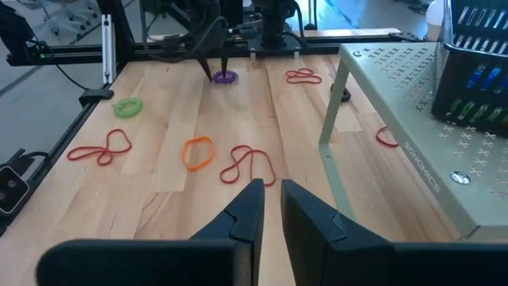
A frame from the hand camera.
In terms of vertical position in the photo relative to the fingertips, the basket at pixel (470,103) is further up.
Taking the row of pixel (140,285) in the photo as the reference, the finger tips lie above it.
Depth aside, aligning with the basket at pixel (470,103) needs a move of 12.7cm right and 2.4cm up.
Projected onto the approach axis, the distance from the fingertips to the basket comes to 6.3cm.
